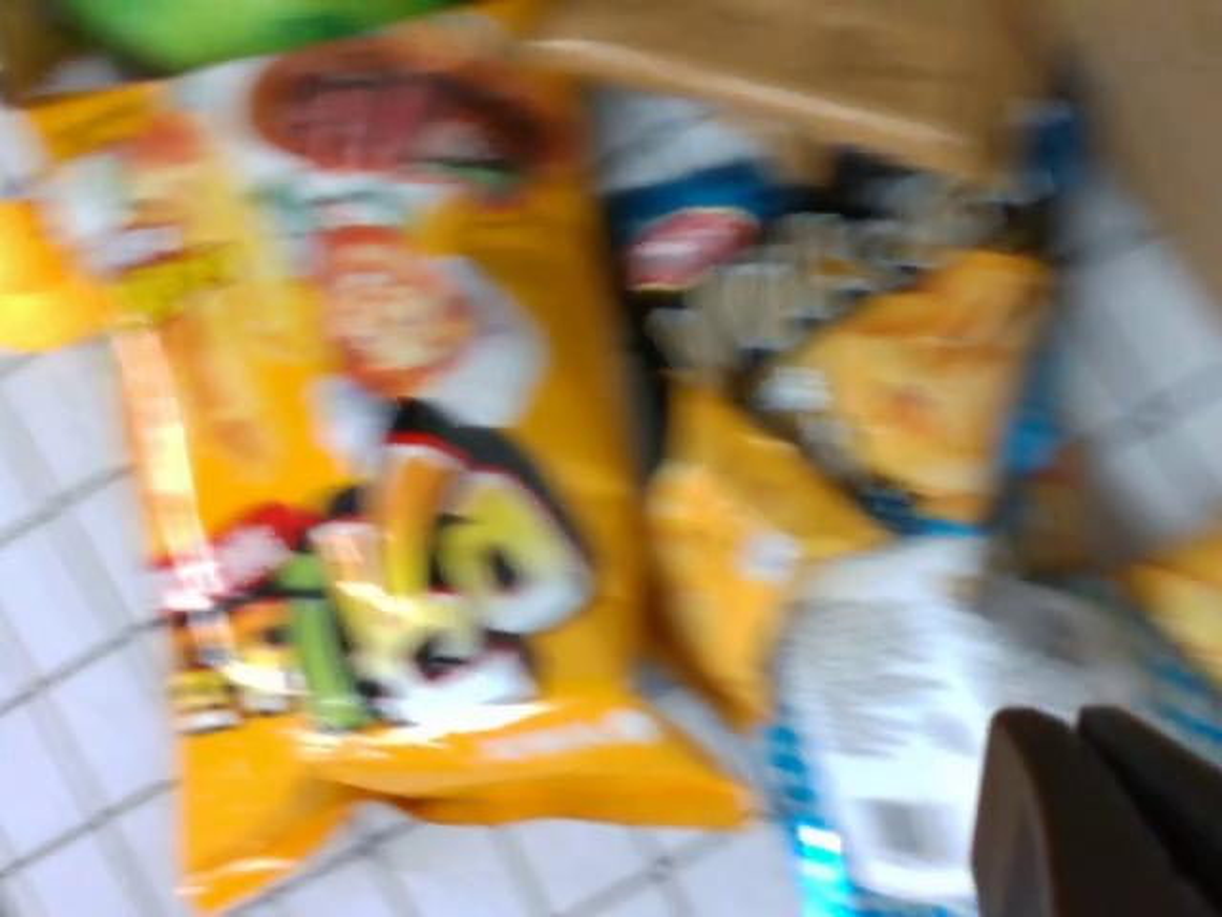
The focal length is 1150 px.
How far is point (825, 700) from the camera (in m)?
0.321
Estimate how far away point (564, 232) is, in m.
0.331
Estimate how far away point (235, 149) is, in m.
0.314
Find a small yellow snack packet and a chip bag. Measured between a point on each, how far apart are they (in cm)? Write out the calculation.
Small yellow snack packet: at (745, 516), depth ≈ 31.3 cm
Chip bag: at (337, 239), depth ≈ 30.7 cm
Offset in the image plane ≈ 13.1 cm
Depth offset = 31.3 − 30.7 = 0.6 cm
Straight-line distance = √(offset in the image plane² + depth offset²) = √(13.1² + 0.6²) = 13.1 cm
